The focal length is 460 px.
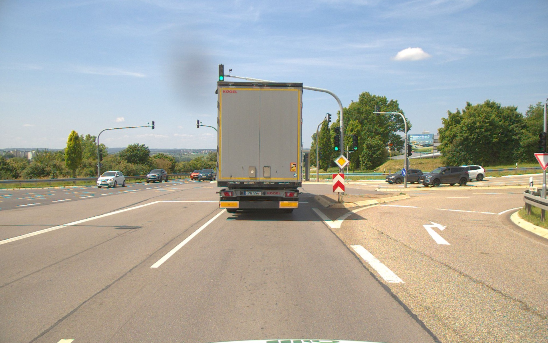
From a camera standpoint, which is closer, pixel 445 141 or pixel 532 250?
pixel 532 250

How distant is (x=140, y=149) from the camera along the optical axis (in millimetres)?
74701

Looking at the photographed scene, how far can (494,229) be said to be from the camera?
12699 mm

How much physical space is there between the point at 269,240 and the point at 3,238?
18.3 feet

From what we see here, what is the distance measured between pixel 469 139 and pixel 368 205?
52539 millimetres

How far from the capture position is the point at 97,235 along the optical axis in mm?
10246

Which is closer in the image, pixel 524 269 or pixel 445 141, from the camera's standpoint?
pixel 524 269

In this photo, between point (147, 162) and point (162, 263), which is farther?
point (147, 162)

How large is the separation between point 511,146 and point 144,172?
180ft

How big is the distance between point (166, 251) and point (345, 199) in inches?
541

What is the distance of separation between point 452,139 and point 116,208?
6283 centimetres

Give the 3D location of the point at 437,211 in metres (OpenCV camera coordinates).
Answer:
(6.32, 1.60, 18.34)

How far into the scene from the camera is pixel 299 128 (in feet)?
43.3

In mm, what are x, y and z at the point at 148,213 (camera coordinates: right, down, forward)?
(-4437, 1442, 15749)

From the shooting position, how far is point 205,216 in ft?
48.9

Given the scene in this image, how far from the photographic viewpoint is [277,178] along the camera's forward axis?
1340 centimetres

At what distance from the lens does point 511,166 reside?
205ft

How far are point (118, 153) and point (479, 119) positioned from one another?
55.3 m

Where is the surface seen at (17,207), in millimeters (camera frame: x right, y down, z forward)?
(-10746, 1498, 18963)

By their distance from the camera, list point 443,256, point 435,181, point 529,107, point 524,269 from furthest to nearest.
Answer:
point 529,107
point 435,181
point 443,256
point 524,269

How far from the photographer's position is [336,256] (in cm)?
816

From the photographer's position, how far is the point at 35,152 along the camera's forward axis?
199 ft

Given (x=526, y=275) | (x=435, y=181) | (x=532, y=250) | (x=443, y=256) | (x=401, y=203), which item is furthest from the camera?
(x=435, y=181)
